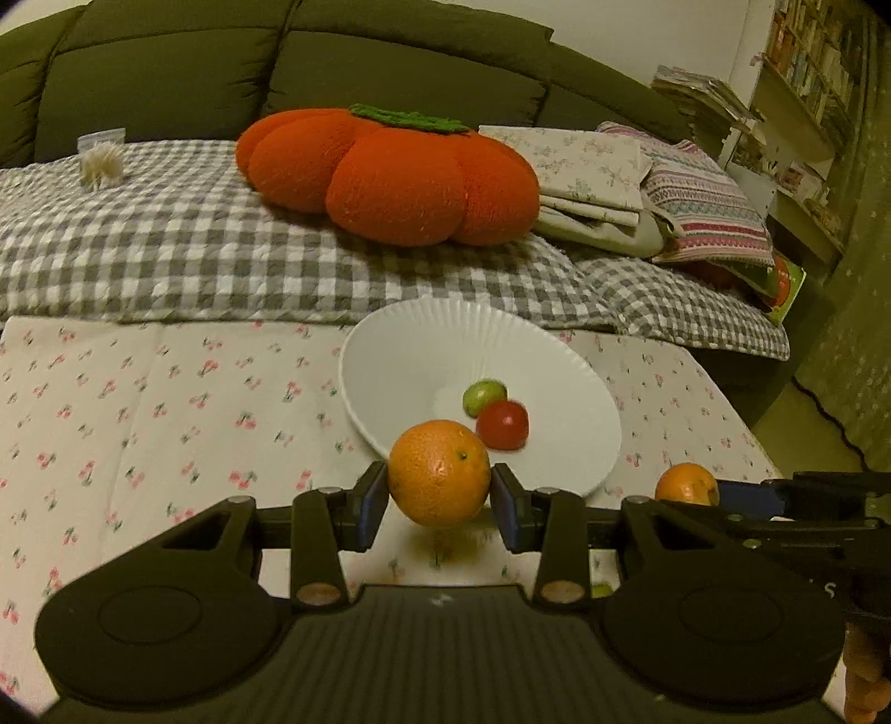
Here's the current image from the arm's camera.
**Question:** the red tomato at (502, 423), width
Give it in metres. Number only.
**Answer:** 0.037

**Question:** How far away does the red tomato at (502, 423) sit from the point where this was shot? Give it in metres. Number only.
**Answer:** 0.282

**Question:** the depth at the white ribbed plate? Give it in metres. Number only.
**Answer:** 0.323

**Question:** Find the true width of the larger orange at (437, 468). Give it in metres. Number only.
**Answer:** 0.036

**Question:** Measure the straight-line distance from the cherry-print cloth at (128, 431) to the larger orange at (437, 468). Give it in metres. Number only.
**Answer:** 0.228

